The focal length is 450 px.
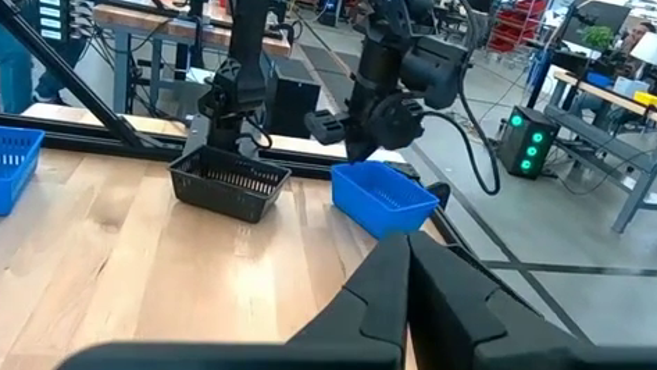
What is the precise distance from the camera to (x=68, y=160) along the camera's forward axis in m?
0.694

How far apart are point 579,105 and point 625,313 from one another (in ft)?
7.707

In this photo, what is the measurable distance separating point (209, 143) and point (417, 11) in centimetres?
41.4

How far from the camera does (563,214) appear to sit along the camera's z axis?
3.224 m

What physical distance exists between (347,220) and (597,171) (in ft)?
13.493

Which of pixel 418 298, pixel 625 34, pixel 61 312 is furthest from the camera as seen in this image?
pixel 625 34

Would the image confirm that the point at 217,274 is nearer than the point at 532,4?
Yes

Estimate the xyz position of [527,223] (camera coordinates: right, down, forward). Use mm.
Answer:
(1350, 259, 2962)

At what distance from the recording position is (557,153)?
13.563 feet

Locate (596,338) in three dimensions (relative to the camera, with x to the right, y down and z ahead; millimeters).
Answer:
(1242, 712, 1993)

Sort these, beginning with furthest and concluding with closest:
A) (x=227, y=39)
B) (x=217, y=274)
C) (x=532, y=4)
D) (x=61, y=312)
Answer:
(x=532, y=4)
(x=227, y=39)
(x=217, y=274)
(x=61, y=312)

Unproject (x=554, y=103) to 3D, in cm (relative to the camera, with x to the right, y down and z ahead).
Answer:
(213.6, -76.8, 408.4)

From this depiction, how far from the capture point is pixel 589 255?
9.014 ft

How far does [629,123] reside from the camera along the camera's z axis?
364.5 cm

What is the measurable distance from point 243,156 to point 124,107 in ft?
5.218

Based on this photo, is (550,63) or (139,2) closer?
(139,2)

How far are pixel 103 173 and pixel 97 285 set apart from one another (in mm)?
255

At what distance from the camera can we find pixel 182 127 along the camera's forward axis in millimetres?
895

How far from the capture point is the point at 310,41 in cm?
579.6

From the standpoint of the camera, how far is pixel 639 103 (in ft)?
10.321

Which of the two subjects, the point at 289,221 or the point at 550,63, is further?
the point at 550,63

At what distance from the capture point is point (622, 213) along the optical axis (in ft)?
10.534

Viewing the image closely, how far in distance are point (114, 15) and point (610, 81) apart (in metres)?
3.659
